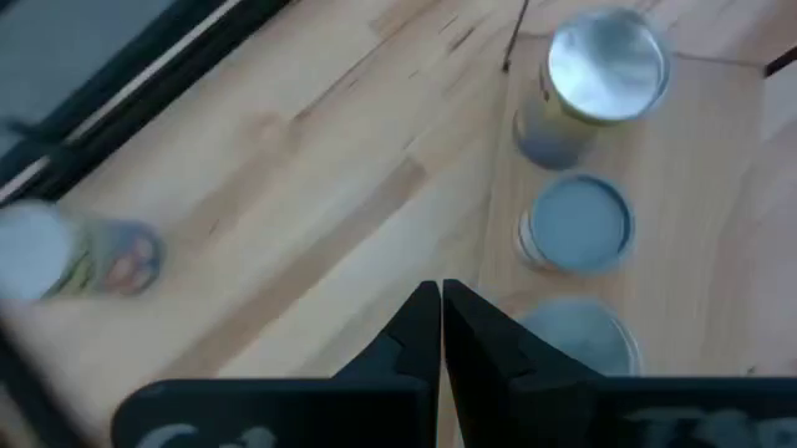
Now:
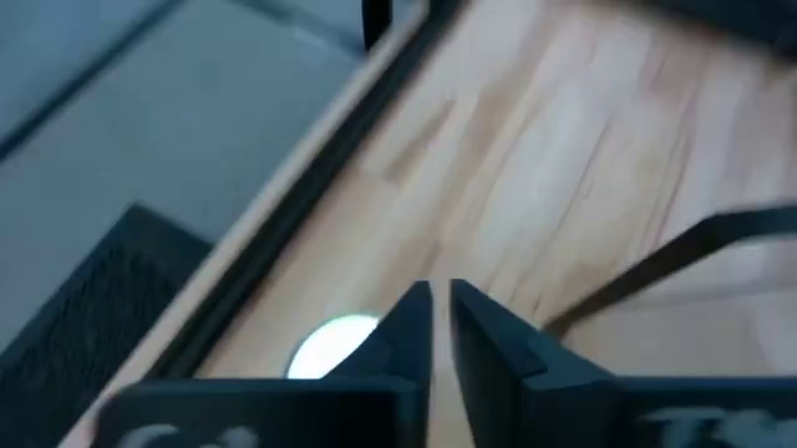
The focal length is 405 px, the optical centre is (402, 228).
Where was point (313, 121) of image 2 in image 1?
out of view
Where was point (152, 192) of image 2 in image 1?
out of view
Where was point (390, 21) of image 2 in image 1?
out of view
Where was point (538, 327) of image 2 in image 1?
[503, 60]
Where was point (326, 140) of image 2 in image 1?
out of view
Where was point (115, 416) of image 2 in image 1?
on the gripper
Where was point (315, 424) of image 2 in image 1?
on the gripper
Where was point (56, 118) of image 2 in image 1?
out of view
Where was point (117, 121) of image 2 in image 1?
out of view
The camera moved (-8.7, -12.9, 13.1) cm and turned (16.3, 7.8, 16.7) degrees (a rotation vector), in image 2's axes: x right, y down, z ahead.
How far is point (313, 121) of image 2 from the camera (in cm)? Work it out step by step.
Match in image 1: out of view, so can't triangulate
Estimated depth ~ 141.3 cm
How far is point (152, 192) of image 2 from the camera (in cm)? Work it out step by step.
Match in image 1: out of view, so can't triangulate
Estimated depth ~ 130.7 cm
